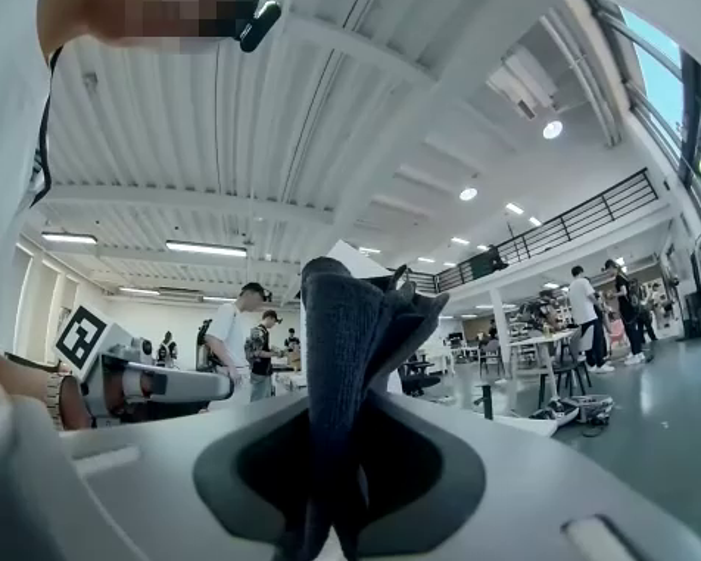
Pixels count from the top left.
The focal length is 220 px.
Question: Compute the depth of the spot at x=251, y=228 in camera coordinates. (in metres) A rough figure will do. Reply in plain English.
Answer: The distance from the camera to the spot at x=251, y=228 is 3.10 metres.

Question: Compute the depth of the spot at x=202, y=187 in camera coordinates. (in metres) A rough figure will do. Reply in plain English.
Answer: The distance from the camera to the spot at x=202, y=187 is 2.20 metres.

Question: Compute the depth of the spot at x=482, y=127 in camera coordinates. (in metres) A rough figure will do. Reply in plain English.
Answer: The distance from the camera to the spot at x=482, y=127 is 4.38 metres.

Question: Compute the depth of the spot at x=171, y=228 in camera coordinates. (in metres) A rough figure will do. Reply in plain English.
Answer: The distance from the camera to the spot at x=171, y=228 is 2.93 metres.

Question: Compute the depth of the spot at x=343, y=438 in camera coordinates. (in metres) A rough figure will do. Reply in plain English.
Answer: The distance from the camera to the spot at x=343, y=438 is 0.08 metres.

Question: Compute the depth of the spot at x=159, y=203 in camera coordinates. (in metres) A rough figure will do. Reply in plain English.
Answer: The distance from the camera to the spot at x=159, y=203 is 2.05 metres.

